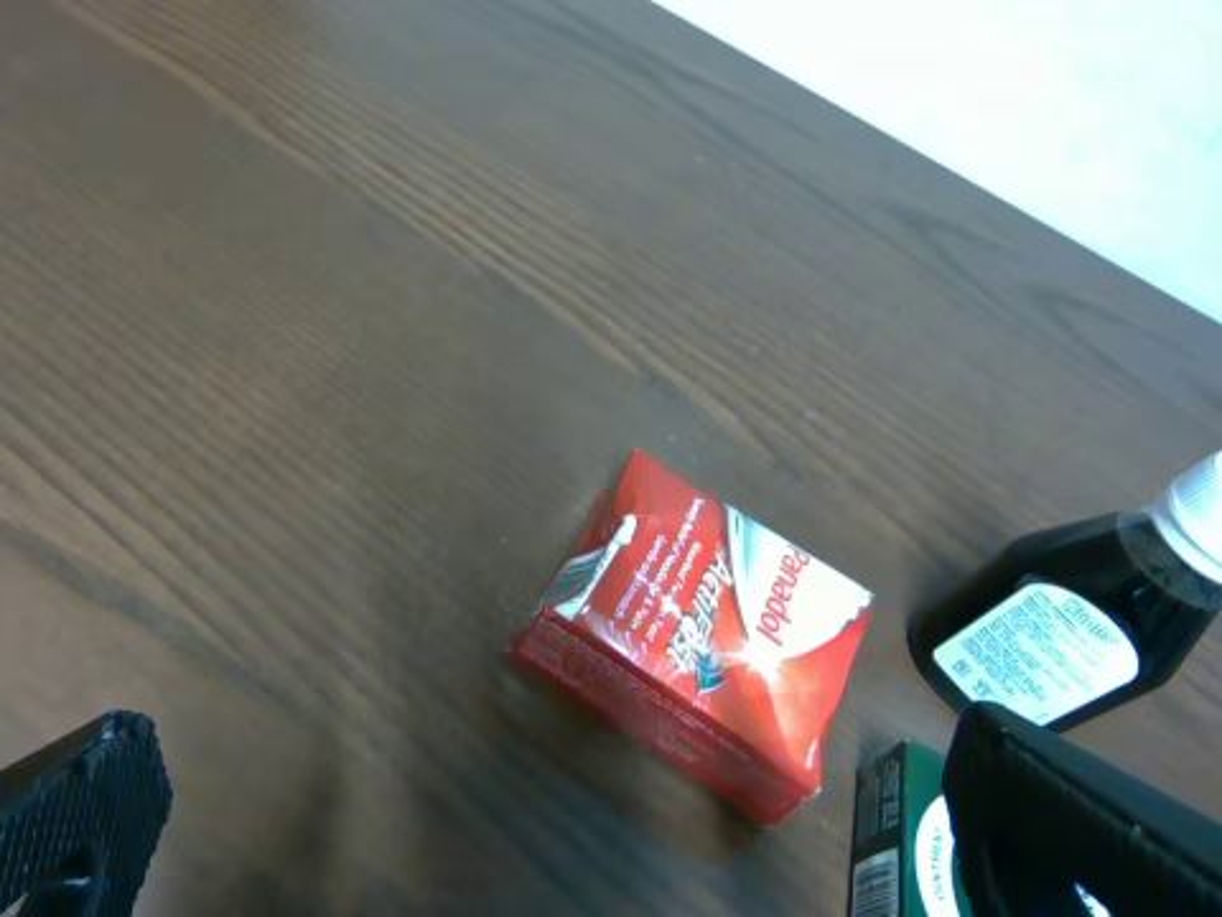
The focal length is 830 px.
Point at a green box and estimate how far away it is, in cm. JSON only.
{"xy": [905, 877], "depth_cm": 20.3}
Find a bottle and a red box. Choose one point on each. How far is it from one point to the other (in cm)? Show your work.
Bottle: at (1070, 627), depth ~ 22.9 cm
Red box: at (696, 627), depth ~ 21.9 cm
Gap in the image plane ~ 10.7 cm
Depth gap = 22.9 - 21.9 = 1.0 cm
Straight-line distance = sqrt(gap in the image plane**2 + depth gap**2) = sqrt(10.7**2 + 1.0**2) = 10.7 cm
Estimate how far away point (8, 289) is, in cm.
26.4
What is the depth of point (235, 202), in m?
0.320
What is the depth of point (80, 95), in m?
0.333
